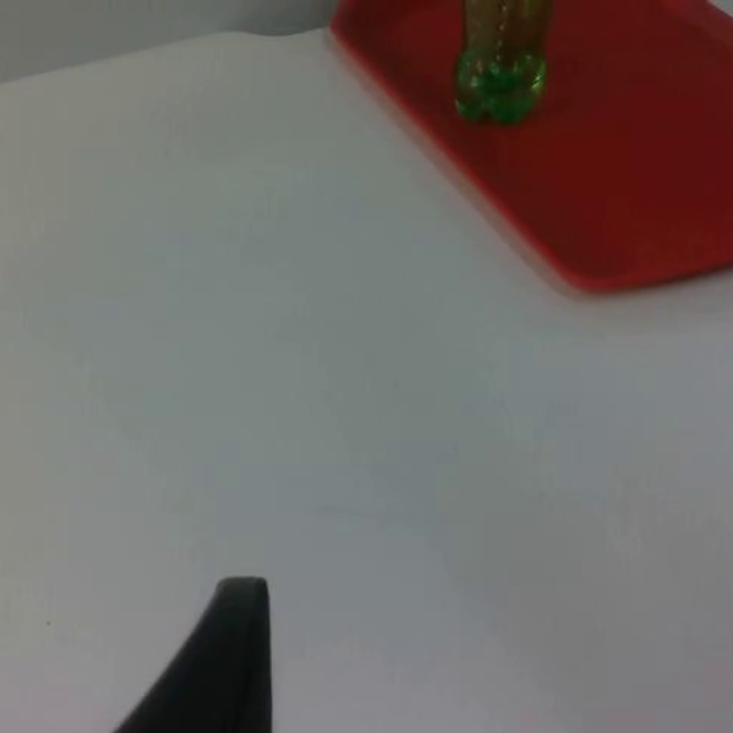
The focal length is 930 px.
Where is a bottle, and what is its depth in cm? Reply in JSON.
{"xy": [500, 72], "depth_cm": 61.8}
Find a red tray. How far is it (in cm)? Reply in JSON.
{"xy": [640, 176], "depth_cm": 59.8}
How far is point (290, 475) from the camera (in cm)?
47.1
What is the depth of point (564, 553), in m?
0.435
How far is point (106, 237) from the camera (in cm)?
59.6
